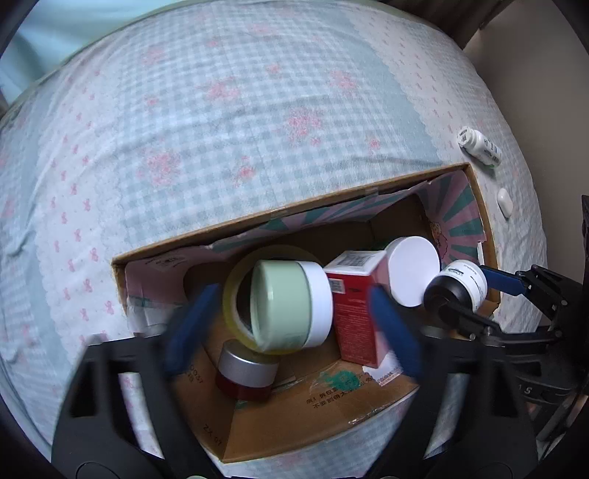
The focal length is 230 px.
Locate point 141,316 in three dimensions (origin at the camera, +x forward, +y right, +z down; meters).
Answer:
(0.108, -0.094, 0.056)

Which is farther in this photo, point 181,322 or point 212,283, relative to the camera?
point 212,283

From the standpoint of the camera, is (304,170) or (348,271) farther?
(304,170)

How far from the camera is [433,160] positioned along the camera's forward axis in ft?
0.922

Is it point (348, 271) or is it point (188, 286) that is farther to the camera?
point (188, 286)

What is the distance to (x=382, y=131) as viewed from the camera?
0.870 ft

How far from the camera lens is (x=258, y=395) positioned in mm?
150

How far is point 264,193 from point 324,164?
0.073 metres

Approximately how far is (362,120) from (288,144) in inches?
4.31

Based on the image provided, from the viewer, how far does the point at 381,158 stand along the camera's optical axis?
25.8 centimetres

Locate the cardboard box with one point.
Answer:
(295, 431)

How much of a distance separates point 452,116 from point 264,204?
0.383 metres

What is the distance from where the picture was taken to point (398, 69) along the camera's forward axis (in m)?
0.299

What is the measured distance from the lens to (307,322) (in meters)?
0.131

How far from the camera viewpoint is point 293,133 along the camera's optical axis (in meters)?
0.238

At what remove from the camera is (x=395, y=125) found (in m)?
0.273

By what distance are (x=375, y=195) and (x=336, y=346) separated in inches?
6.37

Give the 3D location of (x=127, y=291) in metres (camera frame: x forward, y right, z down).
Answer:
(0.103, -0.099, 0.039)
